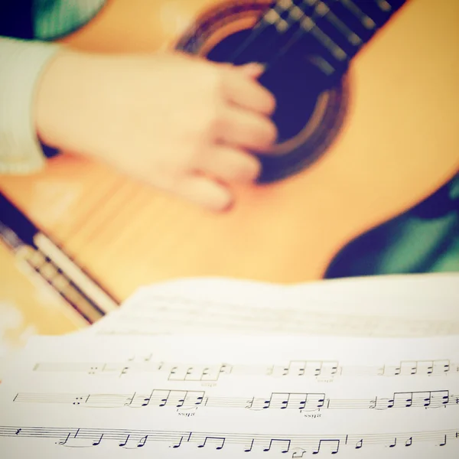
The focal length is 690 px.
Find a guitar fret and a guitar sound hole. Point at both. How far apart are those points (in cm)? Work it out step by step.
Guitar fret: pixel (323, 38), depth ≈ 49.2 cm
Guitar sound hole: pixel (279, 86), depth ≈ 50.7 cm
Gap in the image plane ≈ 4.3 cm
Depth gap = 50.7 − 49.2 = 1.5 cm
Straight-line distance = √(gap in the image plane² + depth gap²) = √(4.3² + 1.5²) = 4.6 cm
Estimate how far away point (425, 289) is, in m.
0.475
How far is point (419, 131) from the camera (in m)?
0.491
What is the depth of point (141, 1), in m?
0.521
